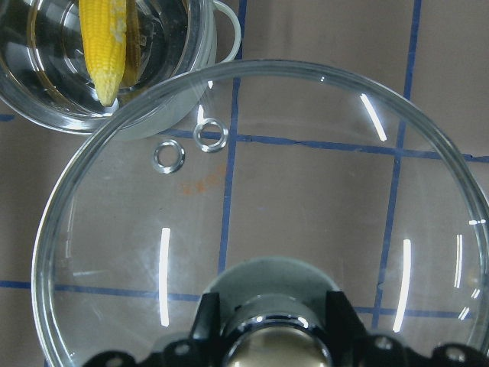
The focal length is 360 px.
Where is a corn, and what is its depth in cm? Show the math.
Pixel: (102, 17)
Edges: (84, 53), (125, 53)
Span in pixels = 125 - 84 = 41 px
Actual span ≈ 4.5 cm
Depth = focal length · actual span / span in pixels = 360 · 4.5 / 41 = 39.5 cm
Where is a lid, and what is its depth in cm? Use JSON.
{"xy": [286, 162], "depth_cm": 50.0}
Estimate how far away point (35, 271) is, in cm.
19.3
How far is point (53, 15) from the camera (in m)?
0.426
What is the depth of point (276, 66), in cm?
20.6
